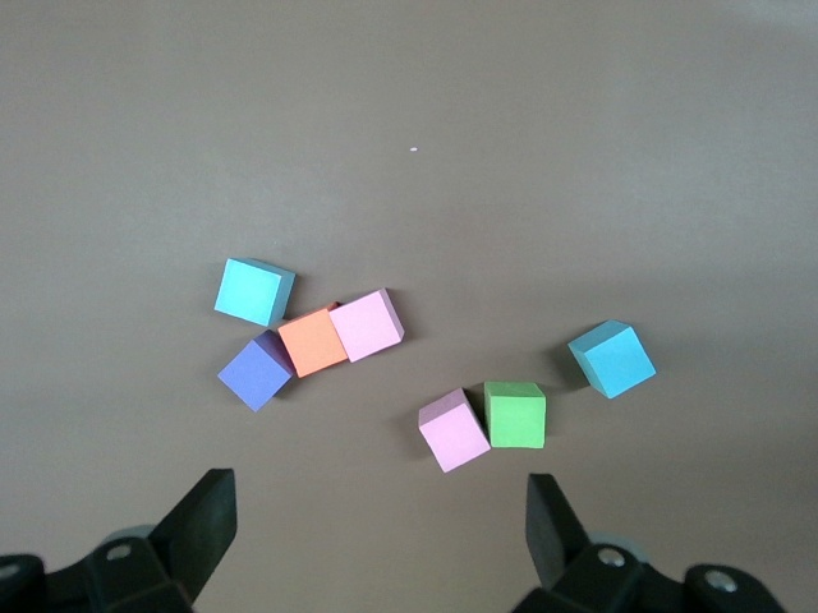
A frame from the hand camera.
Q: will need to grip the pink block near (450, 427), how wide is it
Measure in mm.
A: Around 60 mm across.
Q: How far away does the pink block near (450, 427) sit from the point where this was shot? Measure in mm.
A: Estimated at 551 mm.
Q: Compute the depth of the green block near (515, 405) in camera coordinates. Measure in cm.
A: Close to 54.6 cm.
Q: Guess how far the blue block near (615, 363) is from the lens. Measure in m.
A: Roughly 0.541 m from the viewpoint.
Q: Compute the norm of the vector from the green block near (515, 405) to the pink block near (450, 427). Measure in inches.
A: About 3.0 in apart.
